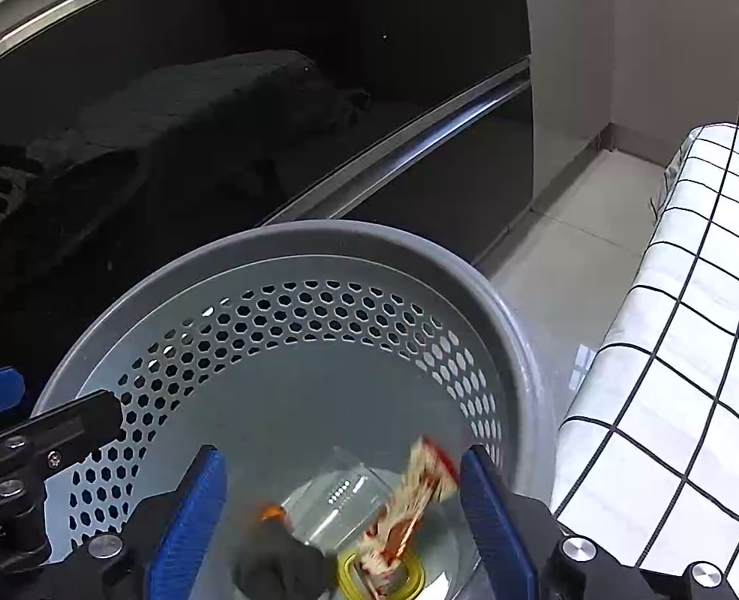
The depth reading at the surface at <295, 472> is 0.391 metres.
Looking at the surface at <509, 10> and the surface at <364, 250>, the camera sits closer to the surface at <364, 250>.
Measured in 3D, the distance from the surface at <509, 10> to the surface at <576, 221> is 0.510 metres.
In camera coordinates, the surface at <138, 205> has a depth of 0.317 metres.
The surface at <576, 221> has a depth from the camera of 0.928 metres.
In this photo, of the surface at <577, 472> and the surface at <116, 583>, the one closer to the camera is the surface at <116, 583>.
